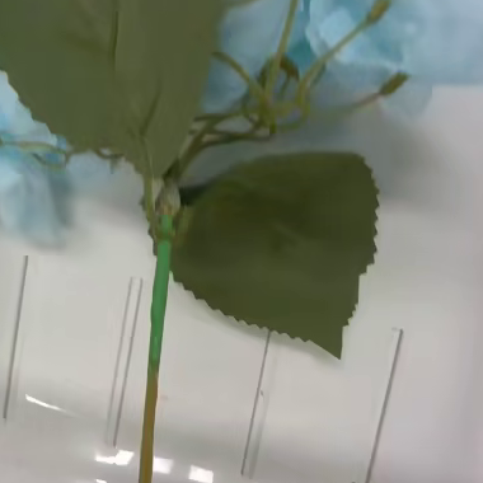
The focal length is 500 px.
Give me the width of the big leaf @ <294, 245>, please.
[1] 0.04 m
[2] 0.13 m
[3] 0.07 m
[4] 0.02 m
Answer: 3
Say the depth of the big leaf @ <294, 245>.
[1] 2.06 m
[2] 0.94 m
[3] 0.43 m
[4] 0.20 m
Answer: 4
